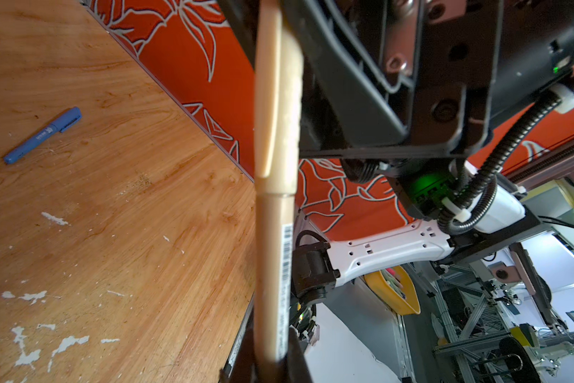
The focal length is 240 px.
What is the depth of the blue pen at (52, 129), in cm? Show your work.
True size ~ 13.2 cm
Edges: (6, 163), (80, 110)
Apparent size = sqrt((80 - 6)**2 + (163 - 110)**2) = 91 px
Depth = focal length * true size / apparent size = 240 * 13.2 / 91 = 34.8 cm
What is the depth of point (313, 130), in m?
0.103
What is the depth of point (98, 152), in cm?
38.6
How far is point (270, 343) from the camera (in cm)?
7.6
